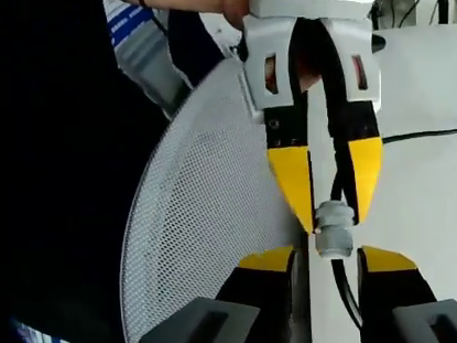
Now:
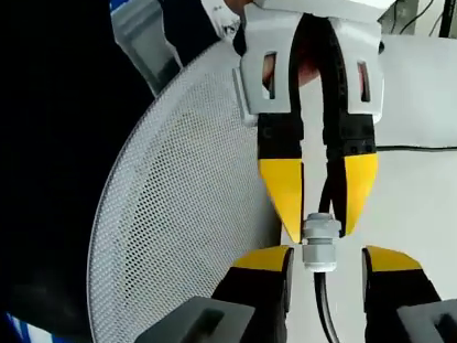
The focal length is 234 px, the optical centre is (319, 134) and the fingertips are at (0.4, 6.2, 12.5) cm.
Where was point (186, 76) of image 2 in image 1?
[197, 95]
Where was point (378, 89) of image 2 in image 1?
[374, 78]
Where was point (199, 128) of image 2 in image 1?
[217, 142]
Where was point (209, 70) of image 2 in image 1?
[219, 85]
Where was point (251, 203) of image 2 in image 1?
[274, 206]
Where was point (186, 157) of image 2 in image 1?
[208, 170]
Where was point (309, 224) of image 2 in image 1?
[321, 212]
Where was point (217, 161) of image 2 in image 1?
[238, 171]
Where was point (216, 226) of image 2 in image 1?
[243, 232]
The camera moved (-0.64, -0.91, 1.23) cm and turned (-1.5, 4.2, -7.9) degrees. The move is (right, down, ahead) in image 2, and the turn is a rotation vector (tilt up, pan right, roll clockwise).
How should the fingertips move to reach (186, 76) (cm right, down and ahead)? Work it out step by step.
Match in image 1: (197, 95)
Lens distortion: too large to triangulate
Depth by eye ~ 22.7 cm
Right of the camera ~ -14.9 cm
Down from the camera ~ -6.6 cm
From the fingertips = (right, down, depth) - fingertips = (-14.9, -6.6, 22.7) - (0.4, 6.2, 12.5) = (-15.3, -12.8, 10.2) cm
Is that point where the fingertips would close? no
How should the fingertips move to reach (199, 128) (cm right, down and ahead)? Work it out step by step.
Match in image 1: (217, 142)
Lens distortion: too large to triangulate
Depth by eye ~ 23.8 cm
Right of the camera ~ -13.4 cm
Down from the camera ~ -0.7 cm
From the fingertips = (right, down, depth) - fingertips = (-13.4, -0.7, 23.8) - (0.4, 6.2, 12.5) = (-13.8, -6.9, 11.3) cm
Is that point where the fingertips would close? no
